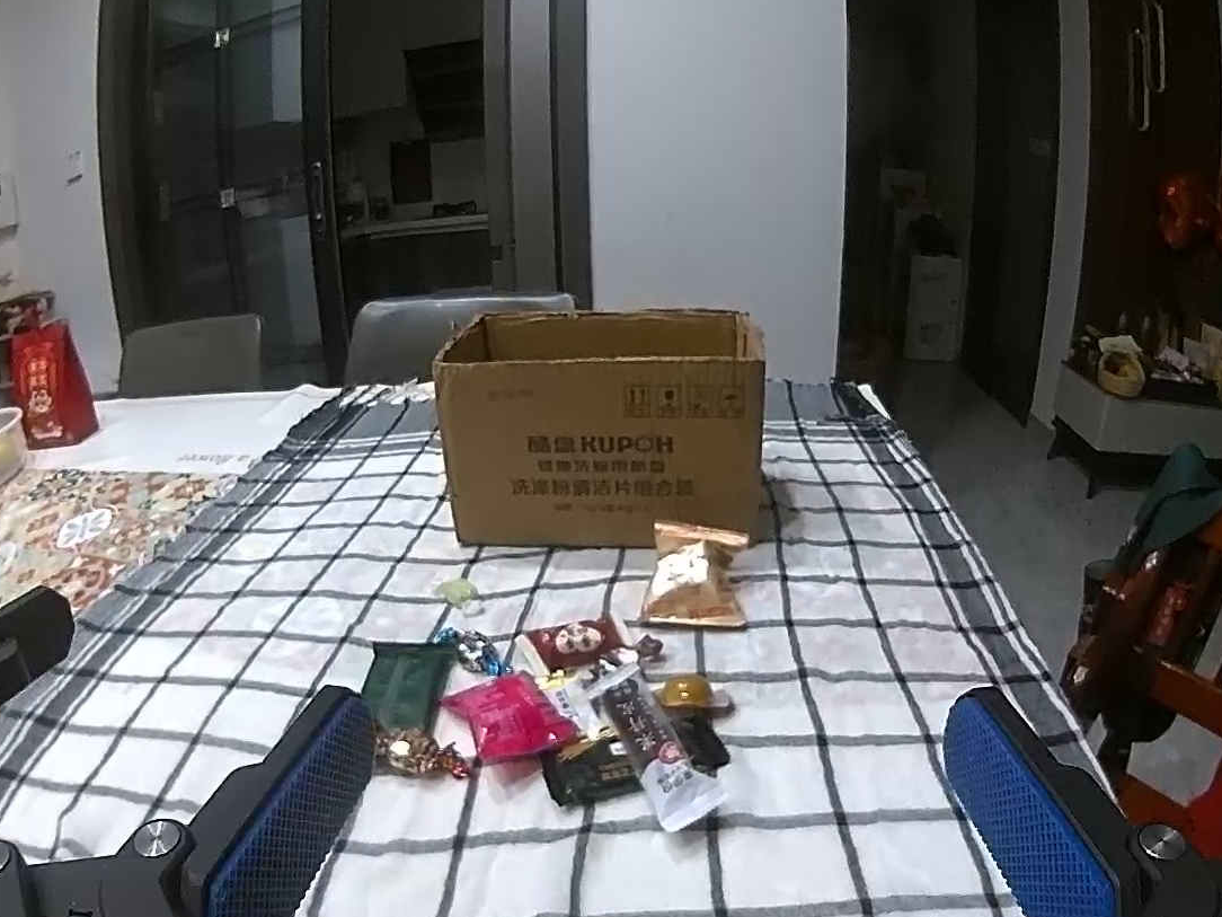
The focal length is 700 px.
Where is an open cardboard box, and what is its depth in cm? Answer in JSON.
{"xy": [601, 430], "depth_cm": 47.5}
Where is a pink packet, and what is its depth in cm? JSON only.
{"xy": [511, 714], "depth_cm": 32.6}
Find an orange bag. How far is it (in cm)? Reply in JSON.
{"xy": [697, 571], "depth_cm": 44.2}
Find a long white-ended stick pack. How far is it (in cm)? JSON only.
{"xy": [657, 751], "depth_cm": 30.6}
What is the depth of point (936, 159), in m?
3.262
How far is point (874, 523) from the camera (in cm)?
55.1
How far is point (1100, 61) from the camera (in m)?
1.767
